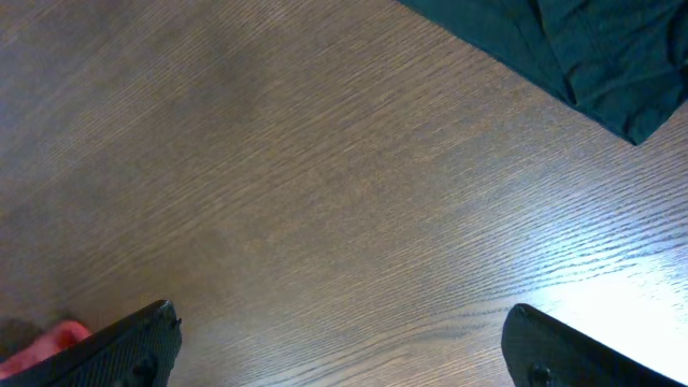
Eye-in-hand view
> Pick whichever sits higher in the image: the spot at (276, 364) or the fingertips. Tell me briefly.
The fingertips are higher in the image.
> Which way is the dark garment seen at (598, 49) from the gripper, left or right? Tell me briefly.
Easy: right.
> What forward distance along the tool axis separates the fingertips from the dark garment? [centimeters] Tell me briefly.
17.1cm more.
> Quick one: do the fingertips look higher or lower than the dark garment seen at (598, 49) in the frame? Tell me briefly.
In the frame, the fingertips appear lower than the dark garment seen at (598, 49).
